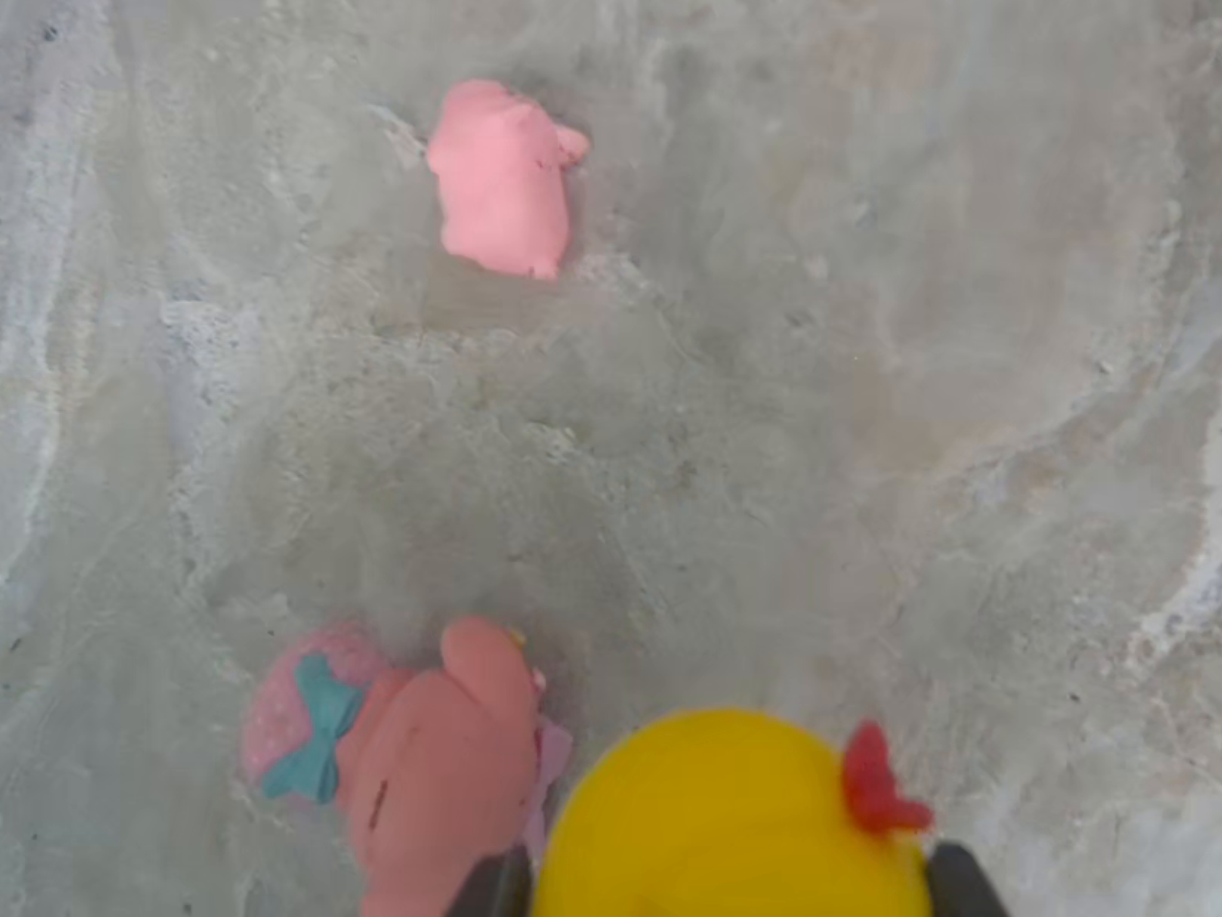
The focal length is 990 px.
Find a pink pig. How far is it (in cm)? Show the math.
Location: (503, 156)
Endpoints: (428, 162), (564, 191)
Size in pixels = √((564 − 428)² + (191 − 162)²) = 139 px
Actual size ≈ 3.2 cm
Depth = focal length × actual size / size in pixels = 990 × 3.2 / 139 = 22.8 cm
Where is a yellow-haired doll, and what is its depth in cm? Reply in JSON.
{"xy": [730, 908], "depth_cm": 7.4}
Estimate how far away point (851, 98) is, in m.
0.241
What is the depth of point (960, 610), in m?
0.209
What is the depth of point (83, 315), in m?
0.286
